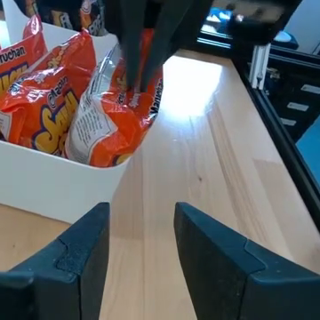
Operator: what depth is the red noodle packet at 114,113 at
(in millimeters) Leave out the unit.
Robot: 174
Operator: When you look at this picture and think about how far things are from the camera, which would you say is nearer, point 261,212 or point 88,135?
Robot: point 88,135
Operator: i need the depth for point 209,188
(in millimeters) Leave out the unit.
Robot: 324
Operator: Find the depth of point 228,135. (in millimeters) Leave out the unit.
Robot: 411
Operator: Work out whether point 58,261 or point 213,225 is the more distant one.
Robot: point 213,225
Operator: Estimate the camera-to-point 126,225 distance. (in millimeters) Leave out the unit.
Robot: 257
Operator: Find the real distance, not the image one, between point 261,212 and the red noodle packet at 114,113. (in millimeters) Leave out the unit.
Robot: 214
